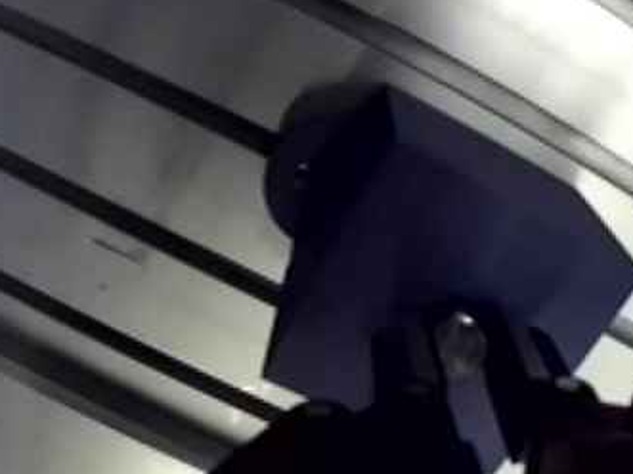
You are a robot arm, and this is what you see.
I'd like the distance from the camera to the block at (x=431, y=234).
1. 173 mm
2. 378 mm
Answer:
1.
I'd like the distance from the camera to the bolt at (x=465, y=337).
1. 172 mm
2. 83 mm
Answer:
1.
I'd like the distance from the camera to pixel (x=327, y=352).
1. 276 mm
2. 186 mm
3. 410 mm
Answer:
2.
I'd like the distance from the camera to pixel (x=98, y=362).
1. 595 mm
2. 201 mm
3. 415 mm
4. 289 mm
Answer:
4.
I'd like the distance from the camera to pixel (x=64, y=299).
1. 180 mm
2. 421 mm
3. 275 mm
Answer:
3.
I'd like the distance from the camera to pixel (x=224, y=350).
1. 486 mm
2. 848 mm
3. 278 mm
4. 159 mm
Answer:
3.
Which would the camera see as farther away: pixel (x=241, y=83) or pixel (x=289, y=322)?
1. pixel (x=241, y=83)
2. pixel (x=289, y=322)
Answer:
1.
